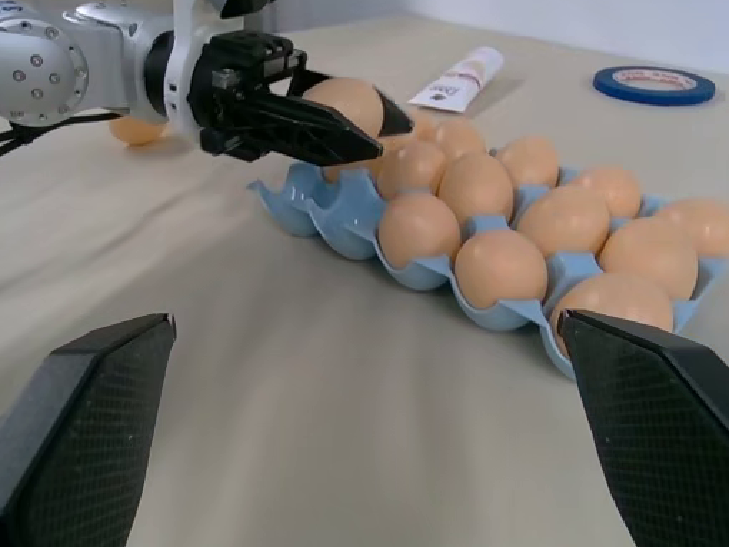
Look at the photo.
Operator: Please tell me the depth of pixel (255, 489) as seen from the camera.
A) 0.211m
B) 0.363m
Robot: A) 0.211m
Operator: What's the straight distance from pixel (175, 157) over to pixel (92, 380)?
A) 0.232m
B) 0.449m
C) 0.870m
D) 0.120m
Robot: B) 0.449m
Operator: I'd like the distance from the camera to pixel (196, 519).
A) 0.311m
B) 0.201m
Robot: B) 0.201m
Operator: Distance of pixel (713, 240) from the lens?
A) 0.300m
B) 0.036m
C) 0.073m
D) 0.148m
Robot: A) 0.300m
